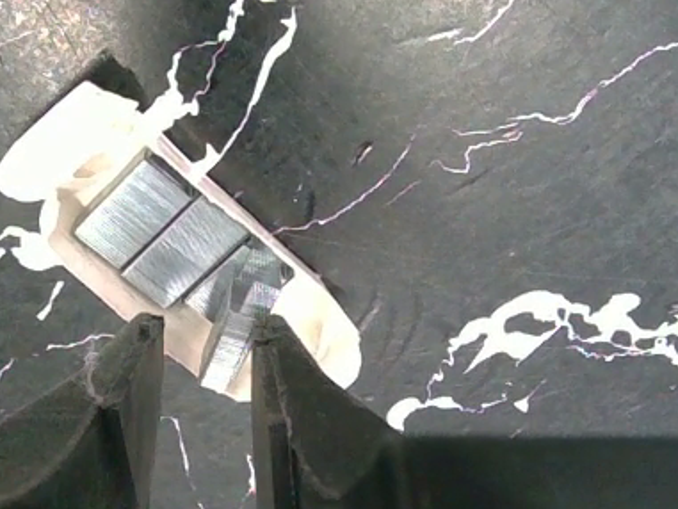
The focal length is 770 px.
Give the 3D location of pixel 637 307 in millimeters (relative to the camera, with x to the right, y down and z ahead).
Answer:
(66, 12, 181)

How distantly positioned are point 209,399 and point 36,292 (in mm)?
48

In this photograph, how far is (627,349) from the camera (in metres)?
0.187

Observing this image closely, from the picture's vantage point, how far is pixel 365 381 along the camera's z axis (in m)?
0.184

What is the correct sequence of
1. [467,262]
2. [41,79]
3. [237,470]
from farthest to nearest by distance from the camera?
[237,470] > [467,262] > [41,79]

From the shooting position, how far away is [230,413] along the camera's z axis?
0.184 m

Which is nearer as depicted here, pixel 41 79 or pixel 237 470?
pixel 41 79

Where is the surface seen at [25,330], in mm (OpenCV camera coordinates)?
(-70, 17, 166)

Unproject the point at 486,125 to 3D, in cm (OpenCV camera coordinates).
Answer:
(2.8, -2.5, 15.6)

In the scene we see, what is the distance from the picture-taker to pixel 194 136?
14.9 cm

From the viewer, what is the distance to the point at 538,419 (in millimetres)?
195

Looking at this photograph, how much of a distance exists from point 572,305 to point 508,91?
5.4 centimetres

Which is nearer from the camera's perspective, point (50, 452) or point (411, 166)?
point (50, 452)

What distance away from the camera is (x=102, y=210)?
0.148 metres

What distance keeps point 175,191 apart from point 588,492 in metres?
0.124

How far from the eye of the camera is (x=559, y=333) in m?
0.183

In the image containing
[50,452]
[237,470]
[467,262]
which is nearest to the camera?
[50,452]

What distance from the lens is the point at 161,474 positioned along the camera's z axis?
7.52 inches

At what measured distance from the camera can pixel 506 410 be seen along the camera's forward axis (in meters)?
0.192

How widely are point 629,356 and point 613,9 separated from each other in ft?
0.267

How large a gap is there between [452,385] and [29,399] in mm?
100

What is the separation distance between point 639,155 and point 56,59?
117mm
